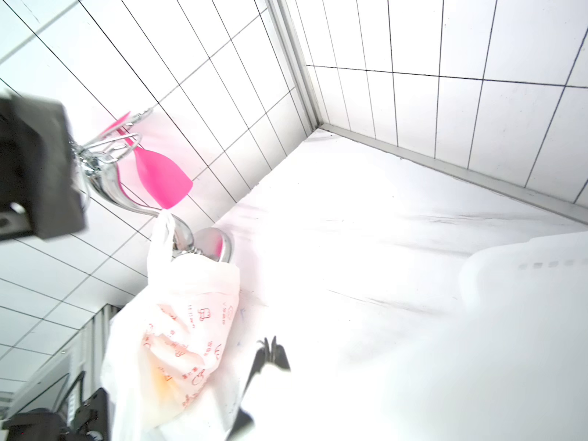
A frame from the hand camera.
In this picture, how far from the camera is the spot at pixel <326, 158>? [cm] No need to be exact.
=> 60 centimetres.
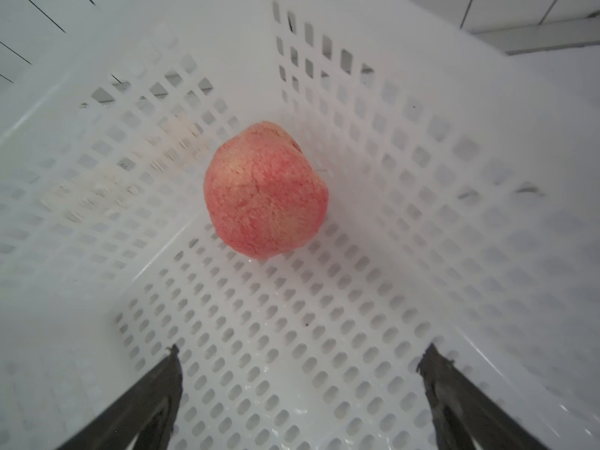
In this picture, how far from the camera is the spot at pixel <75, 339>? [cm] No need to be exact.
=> 17 centimetres.
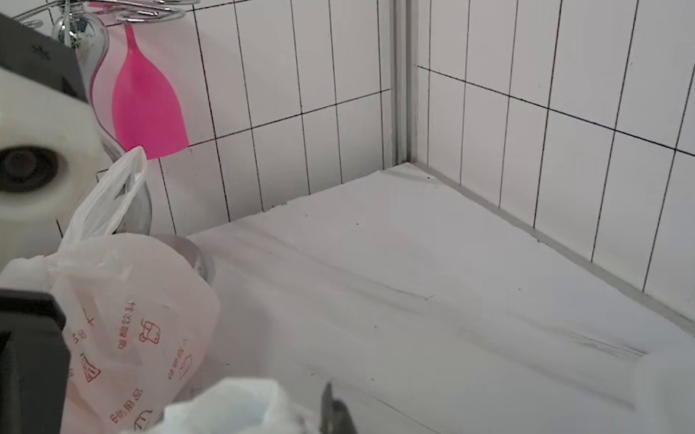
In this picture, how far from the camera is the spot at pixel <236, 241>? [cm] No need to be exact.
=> 65 centimetres.
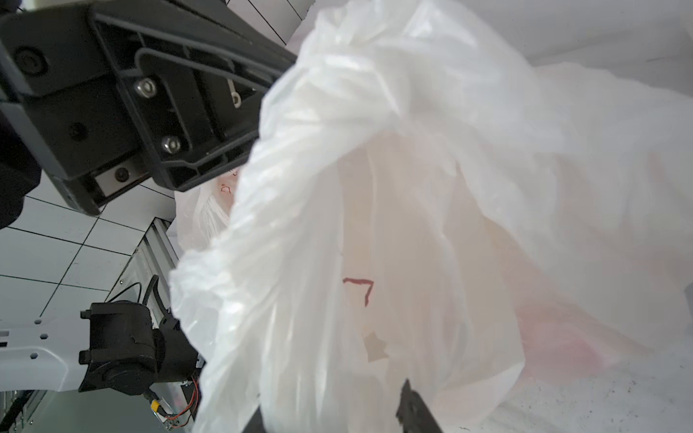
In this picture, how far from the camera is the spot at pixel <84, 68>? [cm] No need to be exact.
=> 11 centimetres.
